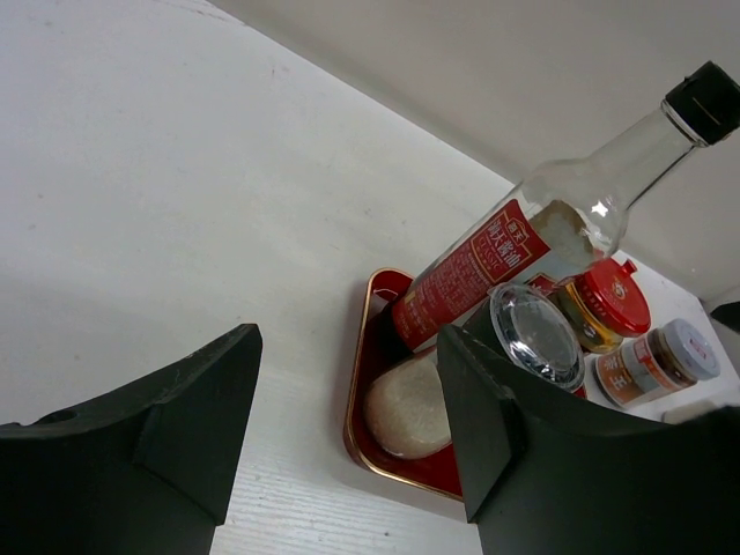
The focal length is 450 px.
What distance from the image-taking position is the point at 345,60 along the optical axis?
57.2 centimetres

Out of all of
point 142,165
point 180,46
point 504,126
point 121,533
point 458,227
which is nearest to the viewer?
point 121,533

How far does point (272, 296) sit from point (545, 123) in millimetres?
473

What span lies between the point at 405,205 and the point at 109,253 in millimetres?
287

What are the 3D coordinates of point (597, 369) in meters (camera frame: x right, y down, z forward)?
(0.251, 0.091, 0.477)

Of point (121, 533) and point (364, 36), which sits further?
point (364, 36)

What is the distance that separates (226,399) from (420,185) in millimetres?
431

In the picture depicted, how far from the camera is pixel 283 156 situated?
413 mm

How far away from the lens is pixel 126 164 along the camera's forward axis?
31.9 cm

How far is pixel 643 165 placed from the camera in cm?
21.5

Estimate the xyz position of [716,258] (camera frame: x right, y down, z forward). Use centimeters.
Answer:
(59.8, -4.3, 75.2)

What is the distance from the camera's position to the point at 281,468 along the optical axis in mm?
259

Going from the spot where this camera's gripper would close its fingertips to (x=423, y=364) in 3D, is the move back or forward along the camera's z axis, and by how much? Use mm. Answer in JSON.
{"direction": "forward", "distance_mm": 126}

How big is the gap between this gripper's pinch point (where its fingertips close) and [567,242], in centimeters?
14.4

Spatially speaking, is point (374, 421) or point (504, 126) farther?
point (504, 126)

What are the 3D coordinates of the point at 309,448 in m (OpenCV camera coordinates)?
(-0.032, 0.100, 0.274)

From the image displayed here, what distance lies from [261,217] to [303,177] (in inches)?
2.90

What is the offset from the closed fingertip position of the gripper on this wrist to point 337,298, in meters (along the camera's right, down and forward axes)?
(-0.014, -0.005, 0.202)

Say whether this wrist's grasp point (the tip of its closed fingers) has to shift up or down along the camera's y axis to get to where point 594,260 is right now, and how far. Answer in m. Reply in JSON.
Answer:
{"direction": "up", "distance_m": 0.029}

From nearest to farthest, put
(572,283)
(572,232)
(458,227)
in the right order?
(572,232)
(572,283)
(458,227)

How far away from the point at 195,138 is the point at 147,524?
348mm

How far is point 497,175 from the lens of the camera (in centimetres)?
63.1

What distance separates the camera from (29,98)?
308 mm

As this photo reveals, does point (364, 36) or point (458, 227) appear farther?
point (364, 36)

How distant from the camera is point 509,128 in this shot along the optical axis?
613 mm

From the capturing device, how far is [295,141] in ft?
1.424

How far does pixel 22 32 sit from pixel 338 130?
0.274 metres
